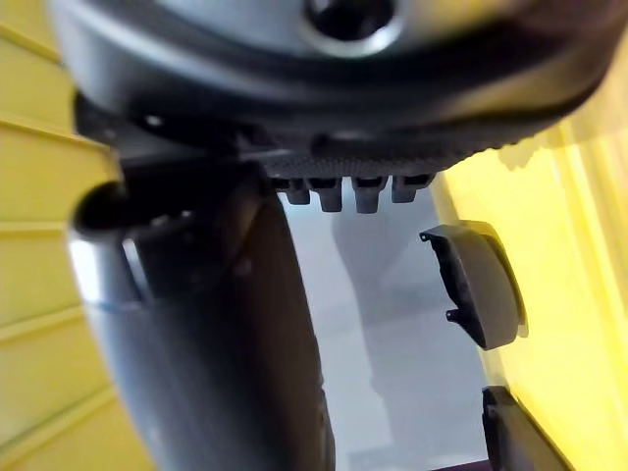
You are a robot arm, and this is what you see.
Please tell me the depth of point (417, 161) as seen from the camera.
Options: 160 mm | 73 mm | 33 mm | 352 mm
73 mm
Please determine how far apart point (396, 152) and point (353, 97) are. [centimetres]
1.9 cm.
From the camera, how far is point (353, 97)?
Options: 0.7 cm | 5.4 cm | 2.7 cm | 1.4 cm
5.4 cm
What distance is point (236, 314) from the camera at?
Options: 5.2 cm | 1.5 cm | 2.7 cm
5.2 cm
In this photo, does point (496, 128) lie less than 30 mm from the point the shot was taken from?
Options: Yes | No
No
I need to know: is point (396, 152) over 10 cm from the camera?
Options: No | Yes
No
